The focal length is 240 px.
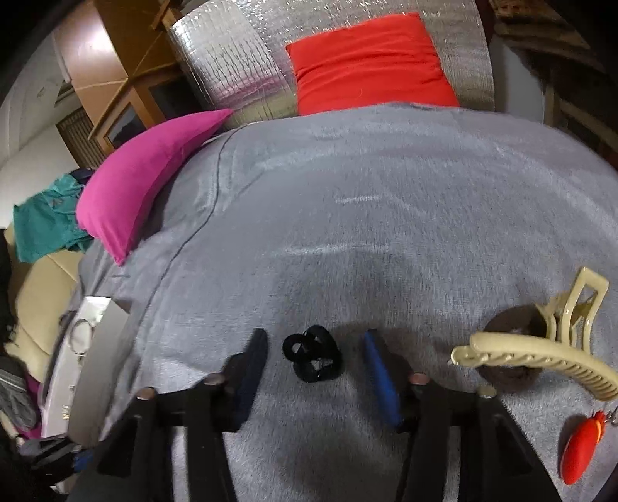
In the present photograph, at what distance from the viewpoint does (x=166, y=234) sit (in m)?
0.360

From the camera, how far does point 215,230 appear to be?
30.0 centimetres

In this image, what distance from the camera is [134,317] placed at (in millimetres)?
245

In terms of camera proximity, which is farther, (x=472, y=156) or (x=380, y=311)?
(x=472, y=156)

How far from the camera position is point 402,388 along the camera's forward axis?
73mm

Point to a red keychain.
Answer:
(583, 444)

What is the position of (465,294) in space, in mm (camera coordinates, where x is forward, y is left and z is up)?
(120, -91, -14)

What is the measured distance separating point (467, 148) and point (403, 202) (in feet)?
0.447

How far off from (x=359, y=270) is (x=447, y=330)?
0.073m

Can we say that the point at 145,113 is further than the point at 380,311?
Yes

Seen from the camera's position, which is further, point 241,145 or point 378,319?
point 241,145

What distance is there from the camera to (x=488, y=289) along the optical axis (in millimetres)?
115

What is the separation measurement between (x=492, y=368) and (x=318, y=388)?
94 mm

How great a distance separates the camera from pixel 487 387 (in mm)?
65

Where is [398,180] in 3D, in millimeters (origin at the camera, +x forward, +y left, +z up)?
(216, -85, 92)

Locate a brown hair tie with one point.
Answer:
[506,377]

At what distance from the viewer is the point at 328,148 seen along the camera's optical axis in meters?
0.334

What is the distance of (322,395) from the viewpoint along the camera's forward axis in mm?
116

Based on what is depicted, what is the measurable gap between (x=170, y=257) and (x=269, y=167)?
21.4 centimetres
